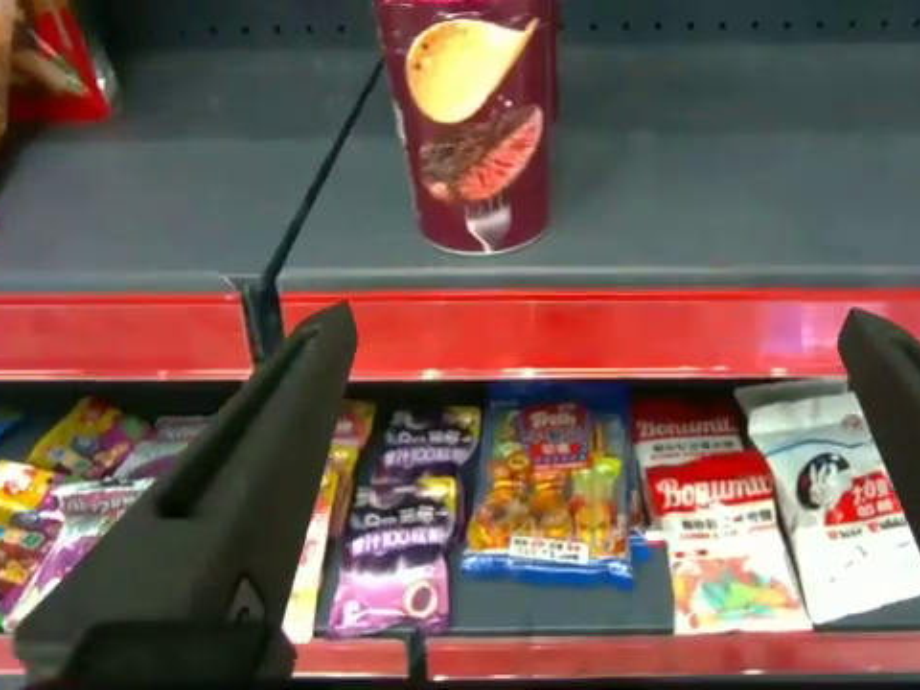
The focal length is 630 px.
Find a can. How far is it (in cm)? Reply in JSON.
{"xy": [464, 46], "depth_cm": 22.6}
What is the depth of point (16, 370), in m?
0.292
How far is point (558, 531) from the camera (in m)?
0.599
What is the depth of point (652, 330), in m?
0.274
